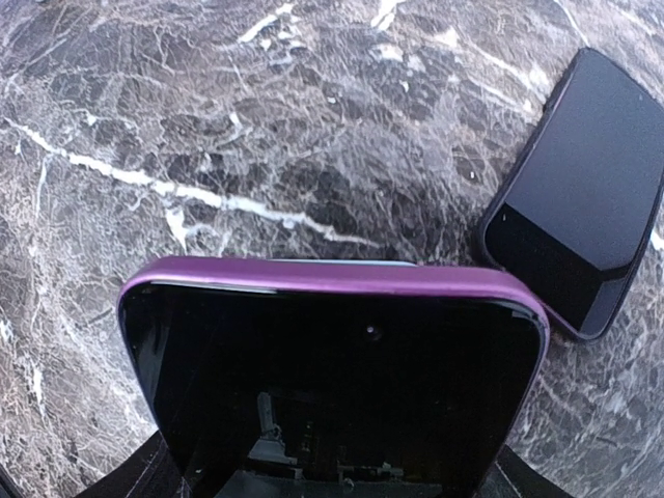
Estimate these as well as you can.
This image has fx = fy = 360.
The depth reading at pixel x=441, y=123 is 147 millimetres.
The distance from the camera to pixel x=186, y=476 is 72 millimetres.
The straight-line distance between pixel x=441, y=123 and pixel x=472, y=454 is 133 millimetres.
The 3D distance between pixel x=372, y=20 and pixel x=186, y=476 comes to 209 millimetres.
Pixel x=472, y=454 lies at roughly 61 millimetres from the camera.
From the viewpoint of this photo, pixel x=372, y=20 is 162 millimetres away.
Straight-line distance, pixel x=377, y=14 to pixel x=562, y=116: 110 millimetres.
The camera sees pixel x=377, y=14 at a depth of 163 millimetres.
